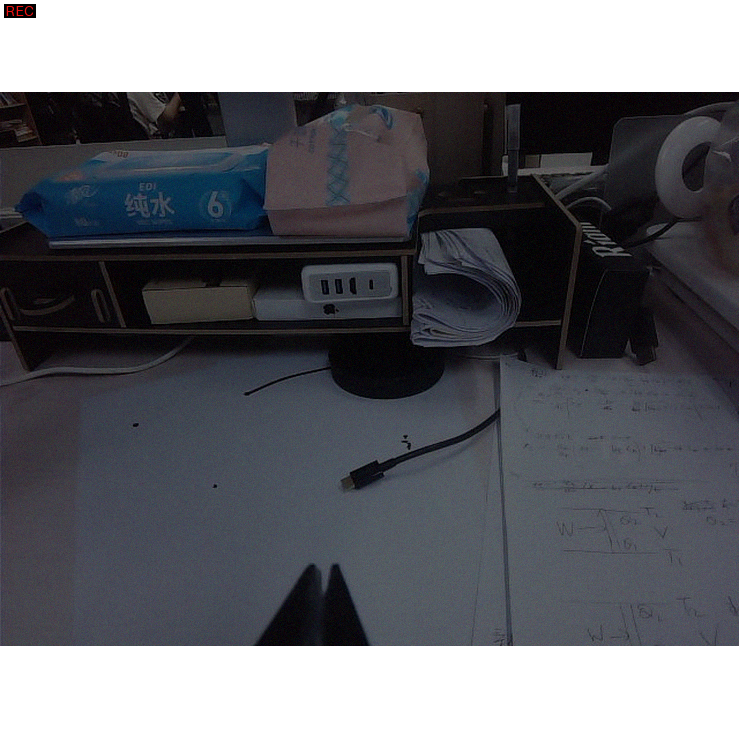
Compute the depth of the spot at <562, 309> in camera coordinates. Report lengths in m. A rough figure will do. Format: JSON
{"answer_m": 0.41}
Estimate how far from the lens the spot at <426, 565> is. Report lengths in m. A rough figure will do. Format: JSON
{"answer_m": 0.27}
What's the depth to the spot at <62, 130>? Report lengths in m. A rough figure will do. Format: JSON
{"answer_m": 3.19}
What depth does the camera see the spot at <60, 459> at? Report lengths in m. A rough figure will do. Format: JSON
{"answer_m": 0.37}
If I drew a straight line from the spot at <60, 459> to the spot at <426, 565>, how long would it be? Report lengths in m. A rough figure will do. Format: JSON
{"answer_m": 0.27}
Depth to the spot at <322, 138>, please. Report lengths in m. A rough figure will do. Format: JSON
{"answer_m": 0.40}
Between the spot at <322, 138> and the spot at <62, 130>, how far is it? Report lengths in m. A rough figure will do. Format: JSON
{"answer_m": 3.58}
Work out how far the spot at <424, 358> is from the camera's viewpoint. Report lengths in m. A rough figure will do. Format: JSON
{"answer_m": 0.43}
